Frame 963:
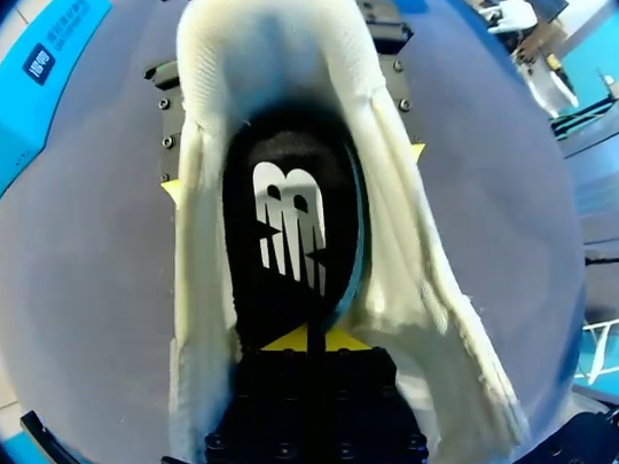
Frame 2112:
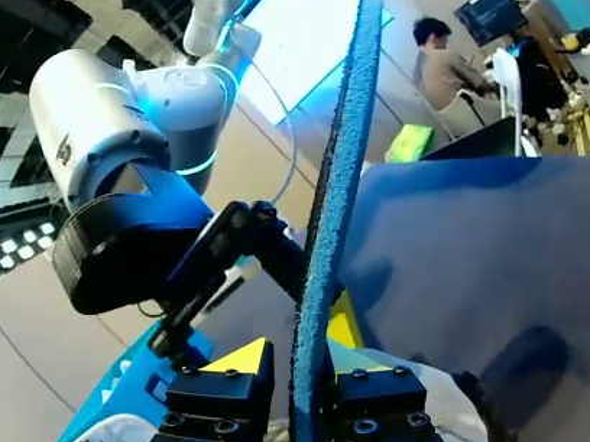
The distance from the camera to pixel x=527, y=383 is 0.131 m.
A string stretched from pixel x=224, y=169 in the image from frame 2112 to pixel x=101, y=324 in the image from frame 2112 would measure 1.653 m.
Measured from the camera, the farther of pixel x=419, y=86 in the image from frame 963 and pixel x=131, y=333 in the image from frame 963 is pixel x=419, y=86 in the image from frame 963.
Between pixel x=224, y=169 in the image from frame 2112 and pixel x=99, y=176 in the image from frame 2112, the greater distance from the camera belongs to pixel x=224, y=169 in the image from frame 2112.
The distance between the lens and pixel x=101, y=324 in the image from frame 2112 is 2.052 m.
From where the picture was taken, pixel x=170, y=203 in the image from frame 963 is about 0.142 m away.
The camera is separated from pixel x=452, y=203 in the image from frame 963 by 0.152 m.
